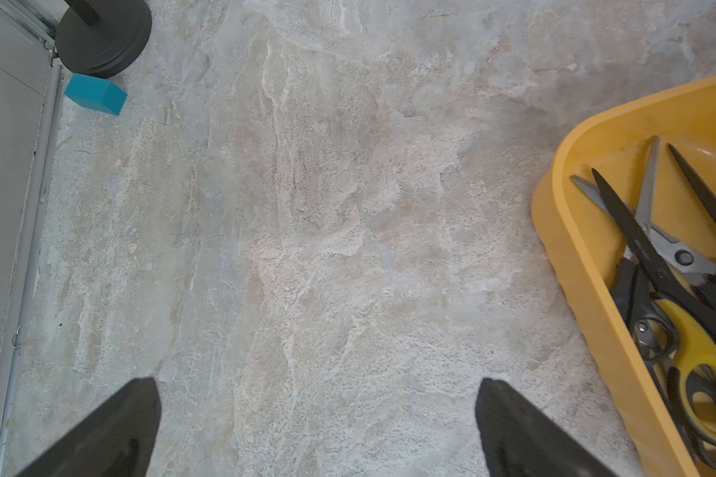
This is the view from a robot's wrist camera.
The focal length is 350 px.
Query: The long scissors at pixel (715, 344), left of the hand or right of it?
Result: right
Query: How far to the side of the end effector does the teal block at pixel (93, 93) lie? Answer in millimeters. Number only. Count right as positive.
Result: -232
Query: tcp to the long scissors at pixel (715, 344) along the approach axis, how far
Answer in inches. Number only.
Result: 3.5
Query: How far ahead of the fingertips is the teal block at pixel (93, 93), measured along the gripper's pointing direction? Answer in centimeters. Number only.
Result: 29.7
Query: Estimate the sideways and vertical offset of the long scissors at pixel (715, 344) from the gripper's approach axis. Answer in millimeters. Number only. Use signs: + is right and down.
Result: 246, 87
